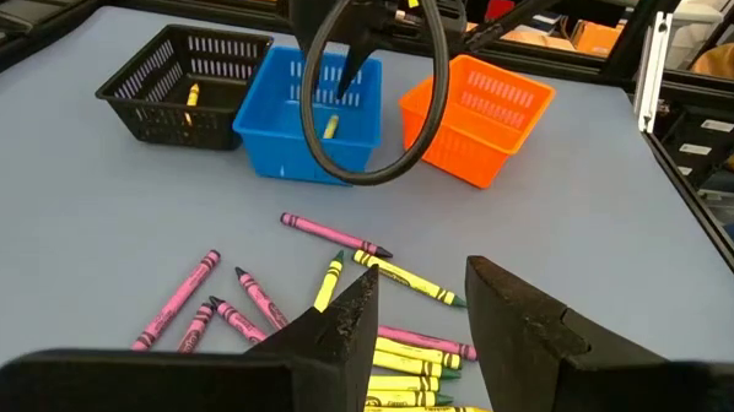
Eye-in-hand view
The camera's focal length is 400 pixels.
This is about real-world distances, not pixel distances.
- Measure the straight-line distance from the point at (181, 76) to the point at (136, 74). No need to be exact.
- approximately 0.08 metres
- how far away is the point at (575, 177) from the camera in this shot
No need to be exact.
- approximately 0.40 metres
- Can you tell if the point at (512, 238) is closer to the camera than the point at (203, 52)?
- yes
